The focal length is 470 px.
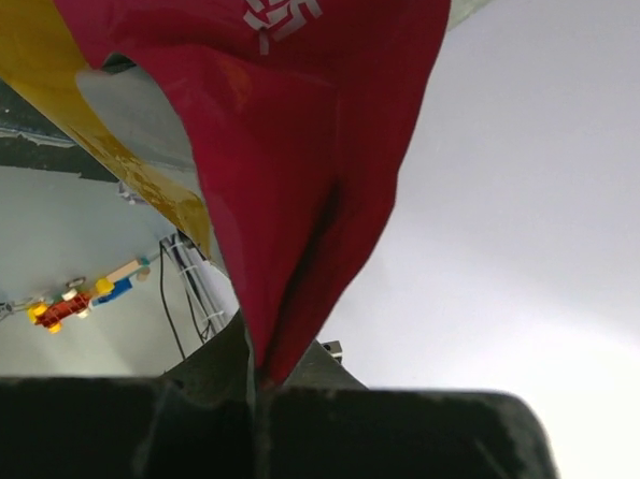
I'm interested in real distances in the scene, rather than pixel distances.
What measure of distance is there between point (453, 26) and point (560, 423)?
657 mm

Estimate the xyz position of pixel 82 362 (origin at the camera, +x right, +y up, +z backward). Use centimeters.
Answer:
(-55.0, -28.5, -103.6)

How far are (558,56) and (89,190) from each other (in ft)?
2.343

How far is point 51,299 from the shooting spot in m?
0.901

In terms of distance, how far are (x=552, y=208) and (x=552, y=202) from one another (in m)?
0.010

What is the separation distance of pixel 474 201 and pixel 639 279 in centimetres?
26.3

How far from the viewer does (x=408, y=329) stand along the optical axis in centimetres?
83.0

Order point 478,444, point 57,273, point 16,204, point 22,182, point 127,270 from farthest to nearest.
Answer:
point 127,270 > point 57,273 > point 16,204 > point 22,182 > point 478,444

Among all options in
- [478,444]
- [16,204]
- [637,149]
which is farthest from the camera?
[637,149]

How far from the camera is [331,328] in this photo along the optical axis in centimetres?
87.4

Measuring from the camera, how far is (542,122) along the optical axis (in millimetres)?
743

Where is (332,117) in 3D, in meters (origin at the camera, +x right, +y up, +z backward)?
(0.003, 0.029, -0.112)

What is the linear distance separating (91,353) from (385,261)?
0.707m

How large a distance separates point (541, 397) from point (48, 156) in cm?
79.0

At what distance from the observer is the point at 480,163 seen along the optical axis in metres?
0.776

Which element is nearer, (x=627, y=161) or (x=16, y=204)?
(x=16, y=204)

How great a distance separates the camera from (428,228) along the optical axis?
0.807m

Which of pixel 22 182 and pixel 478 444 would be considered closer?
pixel 478 444

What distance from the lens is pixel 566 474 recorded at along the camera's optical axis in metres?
0.767

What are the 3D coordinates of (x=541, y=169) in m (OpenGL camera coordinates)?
(0.347, 0.111, -0.748)

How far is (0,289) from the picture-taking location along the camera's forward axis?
71.8 centimetres

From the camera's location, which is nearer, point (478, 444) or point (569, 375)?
point (478, 444)

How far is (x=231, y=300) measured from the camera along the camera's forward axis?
3.008ft
